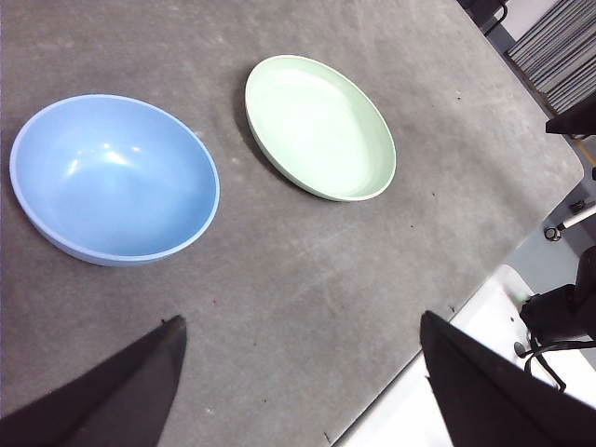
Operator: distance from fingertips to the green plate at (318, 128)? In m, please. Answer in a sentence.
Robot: The green plate at (318, 128) sits 0.412 m from the gripper's fingertips.
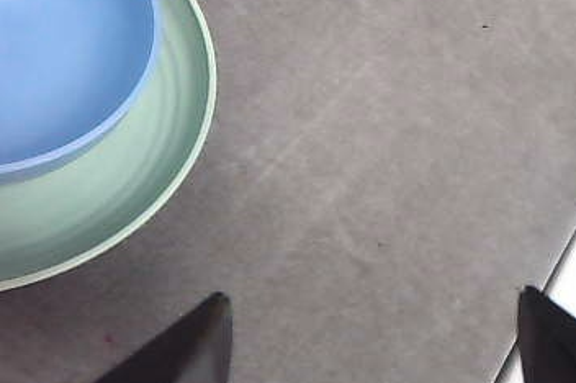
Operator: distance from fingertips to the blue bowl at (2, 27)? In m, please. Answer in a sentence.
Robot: The blue bowl at (2, 27) sits 0.247 m from the gripper's fingertips.
